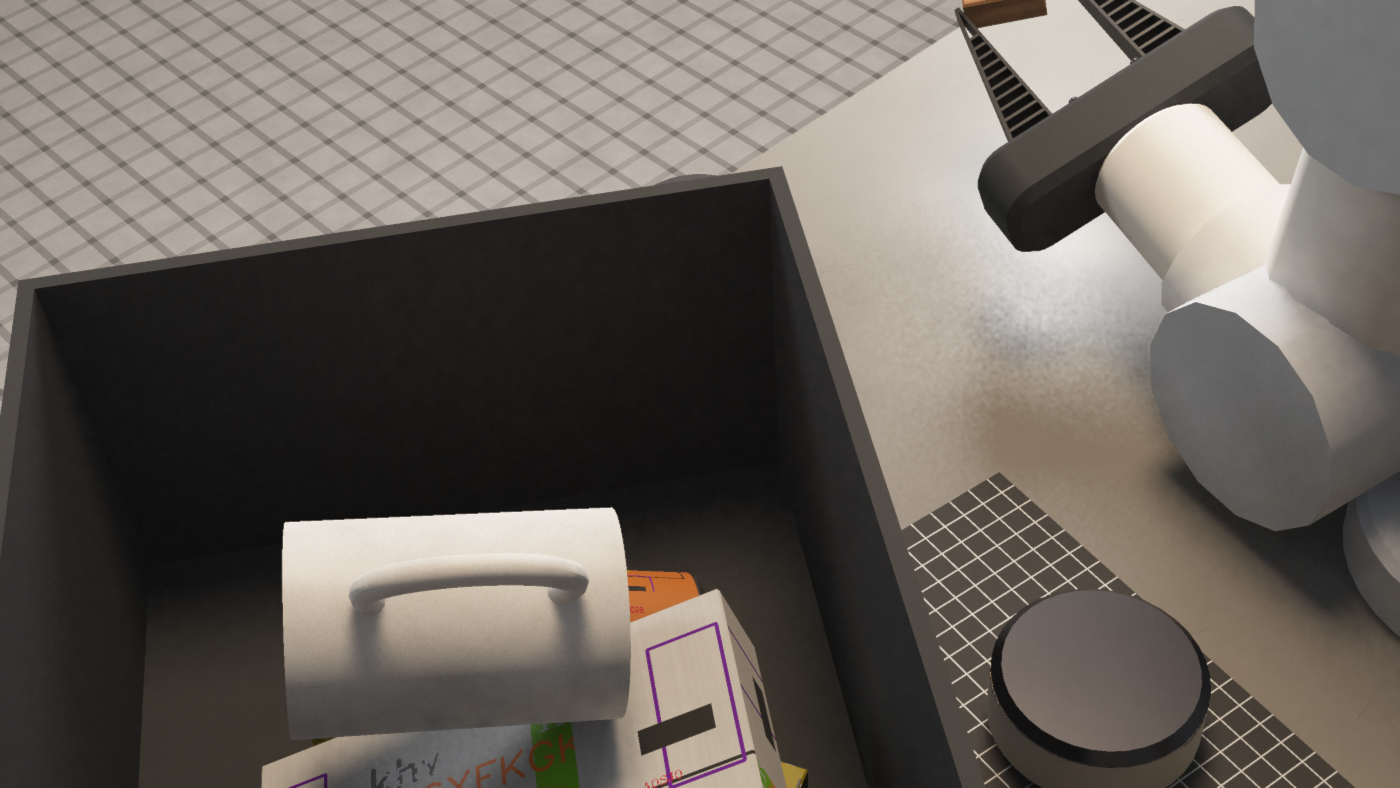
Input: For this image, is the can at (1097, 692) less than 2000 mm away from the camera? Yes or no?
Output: yes
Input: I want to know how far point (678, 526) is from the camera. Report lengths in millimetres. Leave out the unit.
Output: 824
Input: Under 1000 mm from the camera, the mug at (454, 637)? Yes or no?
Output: yes
